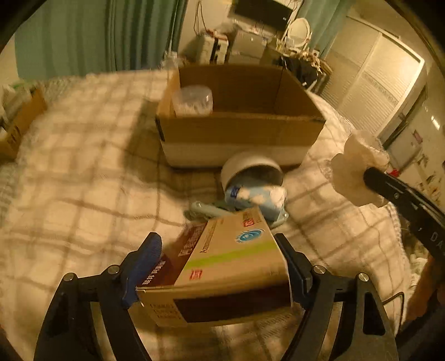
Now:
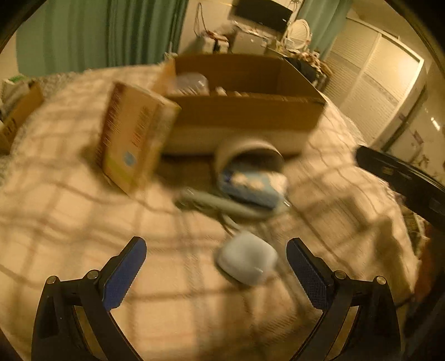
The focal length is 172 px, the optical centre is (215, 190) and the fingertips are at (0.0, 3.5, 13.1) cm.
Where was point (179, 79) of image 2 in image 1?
[184, 92]
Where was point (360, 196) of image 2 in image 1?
[353, 209]
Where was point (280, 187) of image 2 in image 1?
[280, 201]
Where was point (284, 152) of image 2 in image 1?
[284, 165]
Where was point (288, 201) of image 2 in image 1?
[287, 212]
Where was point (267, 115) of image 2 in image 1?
[269, 134]
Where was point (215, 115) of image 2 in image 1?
[221, 134]
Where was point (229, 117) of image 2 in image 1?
[234, 136]
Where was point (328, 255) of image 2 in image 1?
[319, 262]
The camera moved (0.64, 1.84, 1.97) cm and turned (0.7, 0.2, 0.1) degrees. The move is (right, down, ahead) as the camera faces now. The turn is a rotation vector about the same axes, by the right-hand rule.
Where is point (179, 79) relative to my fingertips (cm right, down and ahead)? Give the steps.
In image 1: (184, 92)
Lens distortion: too large to triangulate
Depth by eye ≈ 22.0 cm
Right of the camera ≈ -5.6 cm
Down from the camera ≈ -17.0 cm
From the fingertips = (right, down, depth) - fingertips = (-5.6, -17.0, 22.0) - (0.0, 3.5, 13.1) = (-5.6, -20.5, 8.9) cm
Would the fingertips close on that exact spot? no
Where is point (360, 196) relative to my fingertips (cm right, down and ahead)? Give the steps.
In image 1: (353, 209)
Lens distortion: too large to triangulate
Depth by eye ≈ 15.5 cm
Right of the camera ≈ 17.8 cm
Down from the camera ≈ 0.8 cm
From the fingertips = (right, down, depth) - fingertips = (17.8, 0.8, 15.5) - (0.0, 3.5, 13.1) = (17.8, -2.7, 2.4) cm
Would the fingertips close on that exact spot? no
